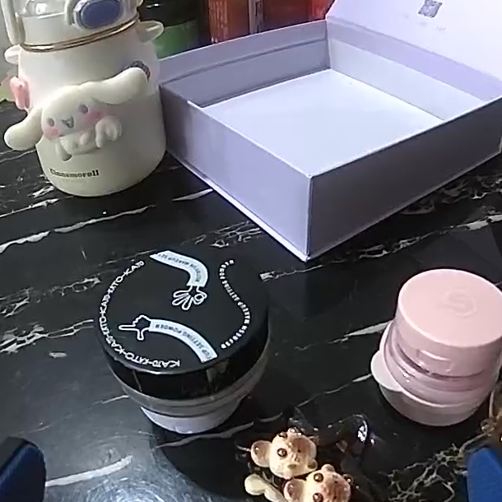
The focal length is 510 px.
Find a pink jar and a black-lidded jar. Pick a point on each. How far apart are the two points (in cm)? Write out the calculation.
Pink jar: pixel (448, 341), depth: about 18.6 cm
Black-lidded jar: pixel (184, 341), depth: about 17.6 cm
Offset in the image plane: about 9.9 cm
Depth offset = 18.6 - 17.6 = 1.0 cm
Total distance = sqrt(offset in the image plane^2 + depth offset^2) = sqrt(9.9^2 + 1.0^2) = 10.0 cm
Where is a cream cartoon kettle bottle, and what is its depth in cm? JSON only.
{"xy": [83, 77], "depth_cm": 27.7}
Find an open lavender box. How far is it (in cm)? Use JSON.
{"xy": [338, 126], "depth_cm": 41.0}
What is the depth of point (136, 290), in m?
0.195
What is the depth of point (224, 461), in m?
0.214
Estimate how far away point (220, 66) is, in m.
0.432
